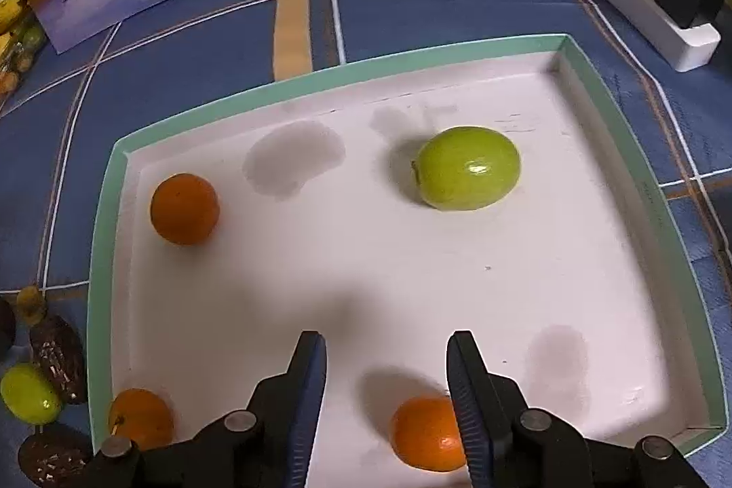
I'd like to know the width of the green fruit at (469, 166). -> 4.9 cm
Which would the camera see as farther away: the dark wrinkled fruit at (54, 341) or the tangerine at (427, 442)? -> the dark wrinkled fruit
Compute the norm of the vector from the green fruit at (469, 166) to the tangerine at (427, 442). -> 11.4 cm
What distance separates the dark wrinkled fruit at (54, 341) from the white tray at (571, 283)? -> 28.1 cm
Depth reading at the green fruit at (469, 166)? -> 17.7 cm
